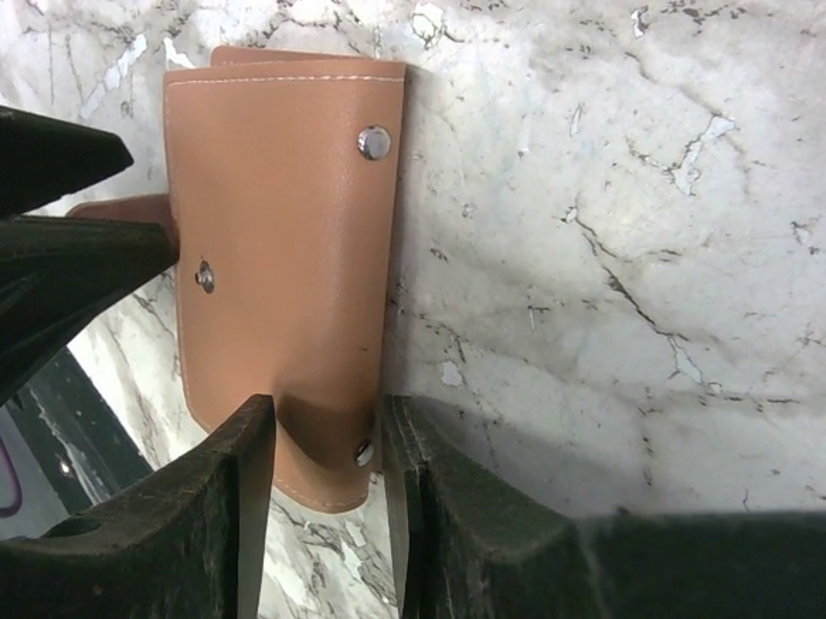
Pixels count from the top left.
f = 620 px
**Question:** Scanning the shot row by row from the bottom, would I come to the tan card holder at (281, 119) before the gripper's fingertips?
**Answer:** no

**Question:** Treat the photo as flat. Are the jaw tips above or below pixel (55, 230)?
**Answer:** below

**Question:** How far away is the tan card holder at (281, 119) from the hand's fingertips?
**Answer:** around 6.6 cm

